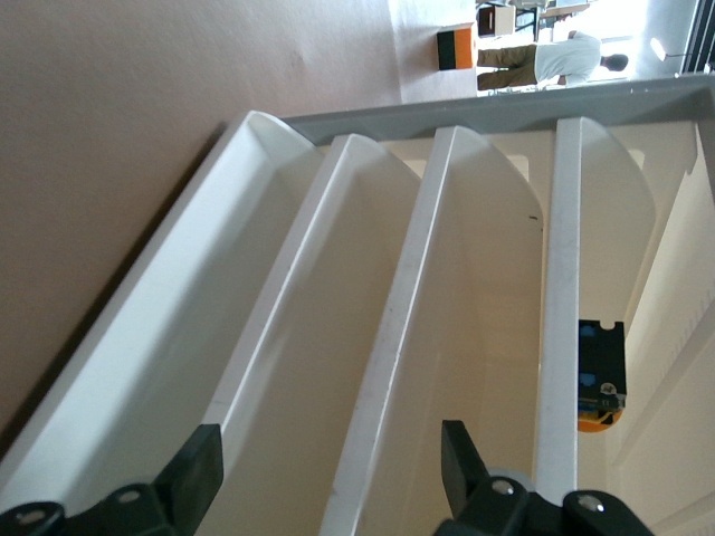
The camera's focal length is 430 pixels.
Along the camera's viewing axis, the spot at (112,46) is 22.0 cm out.
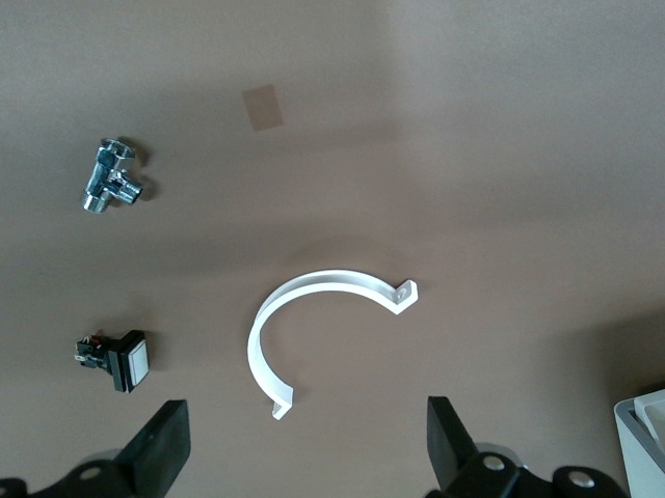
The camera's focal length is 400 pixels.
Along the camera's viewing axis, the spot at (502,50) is 28.2 cm out.
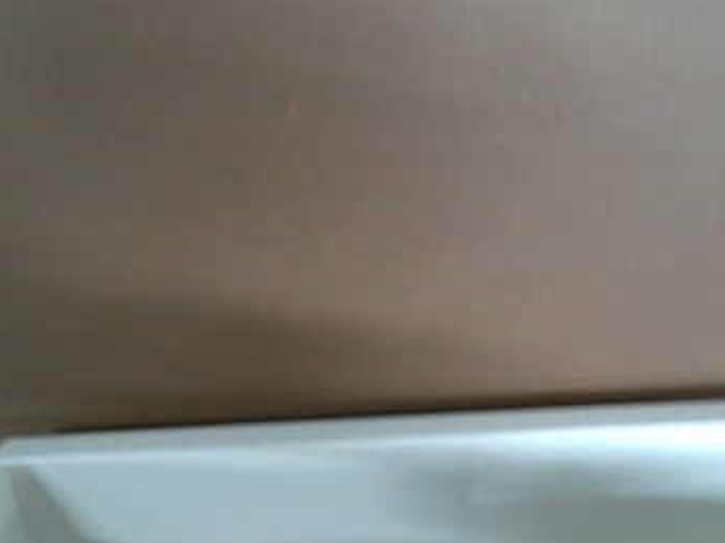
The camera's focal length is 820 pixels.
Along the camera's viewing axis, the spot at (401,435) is 23.3 cm out.
